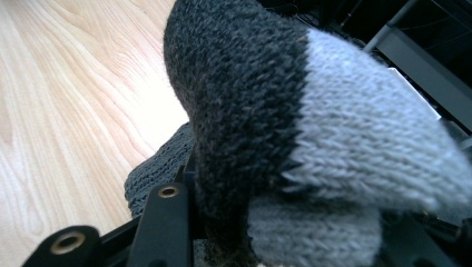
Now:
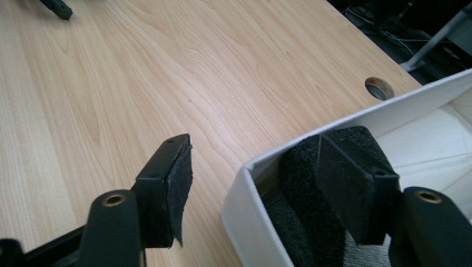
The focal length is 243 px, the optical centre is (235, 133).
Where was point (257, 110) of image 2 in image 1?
[181, 112]
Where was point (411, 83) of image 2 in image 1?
hidden
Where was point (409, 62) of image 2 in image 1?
hidden
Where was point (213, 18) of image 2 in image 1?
[144, 22]
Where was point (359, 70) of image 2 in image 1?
hidden
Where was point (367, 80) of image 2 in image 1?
hidden
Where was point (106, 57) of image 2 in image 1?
[24, 57]
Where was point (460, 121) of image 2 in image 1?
hidden
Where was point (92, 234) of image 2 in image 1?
on the gripper
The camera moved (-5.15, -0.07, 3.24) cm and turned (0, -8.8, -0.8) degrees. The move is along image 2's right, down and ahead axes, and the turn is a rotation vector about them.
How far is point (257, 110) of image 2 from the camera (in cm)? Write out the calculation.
Match in image 1: (181, 112)
Lens distortion: small
With the camera's turn undone = (181, 112) rotated by (0, 8.8, 0.8) degrees = (219, 112)
Disparity in x = 219 - 257 = -38 px
Pixels from centre = 219 - 235 = -16 px
Depth = (focal length * move right - pixels from centre * move ahead) / disparity = (243 * (-5.15) - (-16) * 3.24) / (-38) = (-1251.45 - (-51.84)) / (-38) = -1199.61 / (-38) = 31.6 cm
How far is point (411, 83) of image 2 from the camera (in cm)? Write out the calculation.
Match in image 1: hidden, so can't triangulate
Depth by eye ~ 40.2 cm
